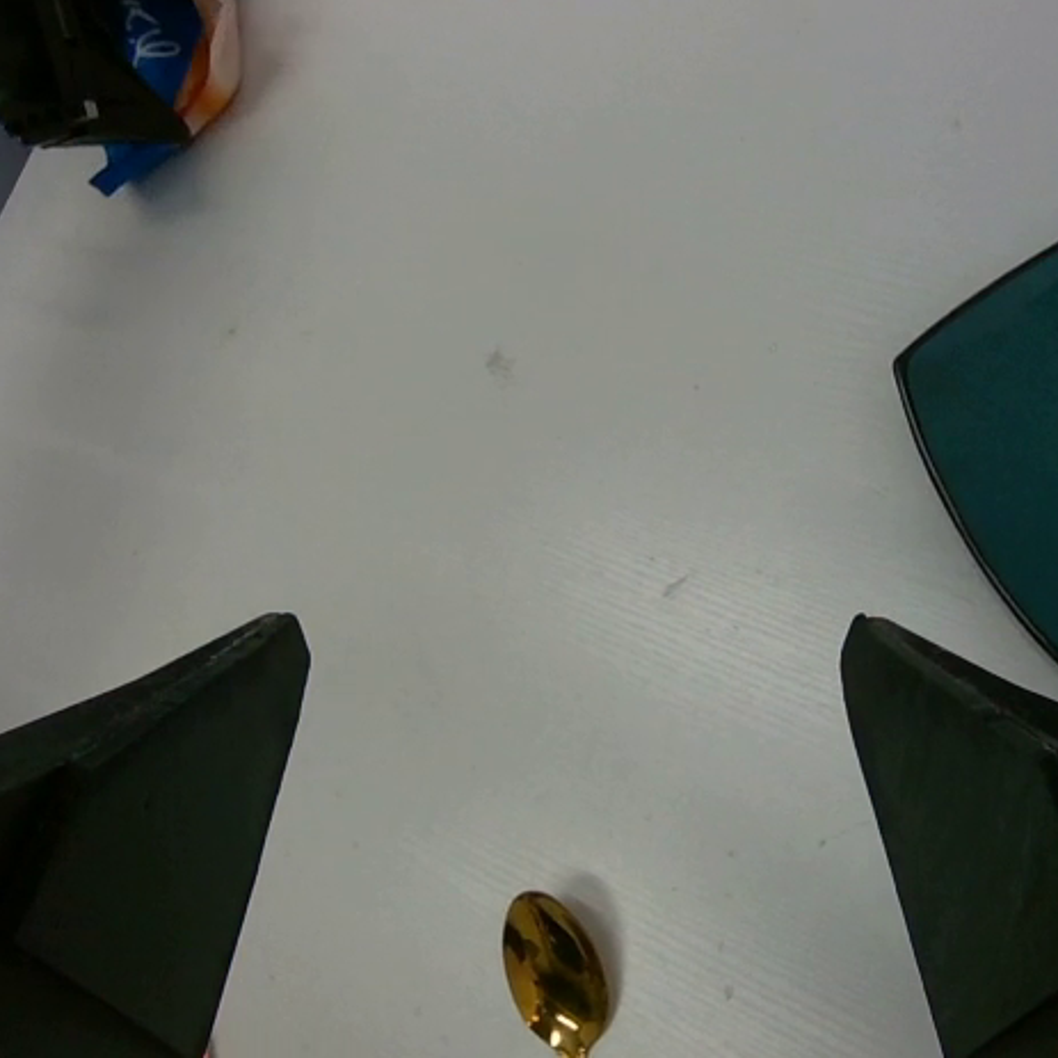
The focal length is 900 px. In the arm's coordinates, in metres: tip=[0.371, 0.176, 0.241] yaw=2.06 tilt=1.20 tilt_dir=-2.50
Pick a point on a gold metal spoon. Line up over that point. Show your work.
Gold metal spoon: pixel (554, 967)
Where the gripper would land: (797, 728)
Error right in the picture ≈ -0.095 m
Error up in the picture ≈ -0.090 m
Picture right, in the arm's axes = (cos(yaw), sin(yaw)) = (cos(2.06), sin(2.06)) = (-0.470, 0.883)
Picture up, in the arm's axes = (-sin(yaw), cos(yaw)) = (-0.883, -0.470)
Move = error right · picture right + error up · picture up = -0.095 · (-0.470, 0.883) + (-0.090) · (-0.883, -0.470) = (0.124, -0.042) m
Target = tip + move = (0.371, 0.176) + (0.124, -0.042) = (0.495, 0.134) m
Distance to move = √(0.124² + (-0.042)²) = 0.131 m
Already lined up (within 0.02 m)? 0.131 ≥ 0.02, so no
